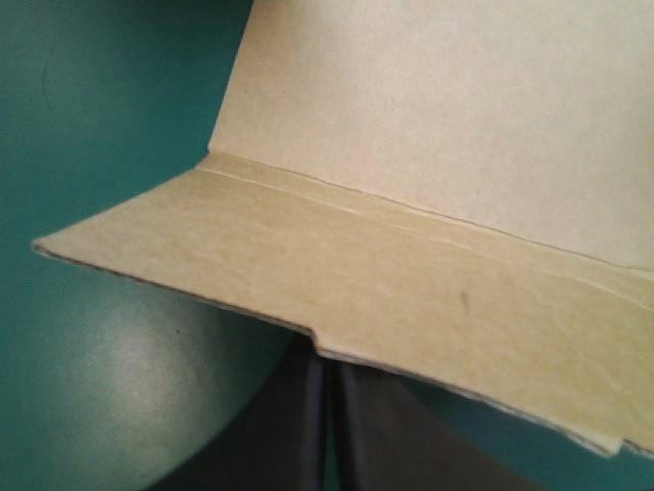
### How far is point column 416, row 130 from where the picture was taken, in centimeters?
18.8cm

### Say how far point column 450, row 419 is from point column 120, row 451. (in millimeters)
117mm

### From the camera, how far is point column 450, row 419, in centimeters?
17.8cm

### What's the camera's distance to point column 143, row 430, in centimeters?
18.2cm

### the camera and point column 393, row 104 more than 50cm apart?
No

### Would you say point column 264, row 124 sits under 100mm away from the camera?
No

